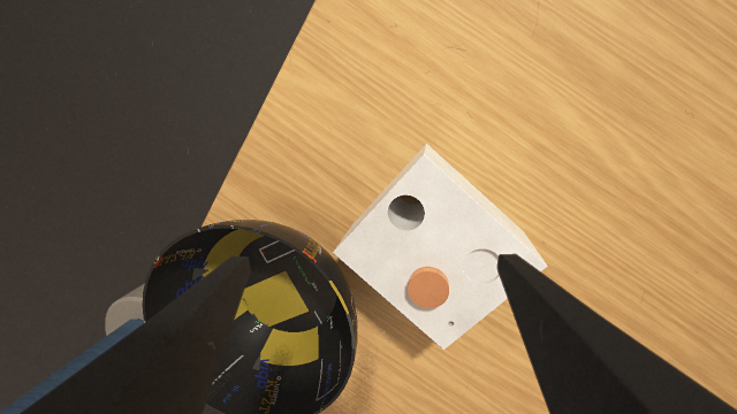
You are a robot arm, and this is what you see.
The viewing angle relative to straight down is 19°.
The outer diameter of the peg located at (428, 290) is 3 cm.
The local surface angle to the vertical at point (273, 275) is 90°.
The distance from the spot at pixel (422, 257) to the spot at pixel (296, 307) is 16 cm.
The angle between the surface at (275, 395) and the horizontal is 74°.
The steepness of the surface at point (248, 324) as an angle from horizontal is 54°.
